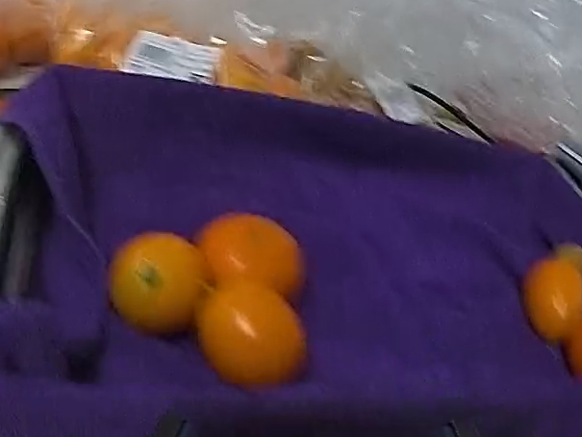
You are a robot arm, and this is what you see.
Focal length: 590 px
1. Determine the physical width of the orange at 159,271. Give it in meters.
0.031 m
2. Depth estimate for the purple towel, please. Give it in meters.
0.312 m
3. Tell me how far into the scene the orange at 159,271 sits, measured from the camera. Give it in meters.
0.180 m
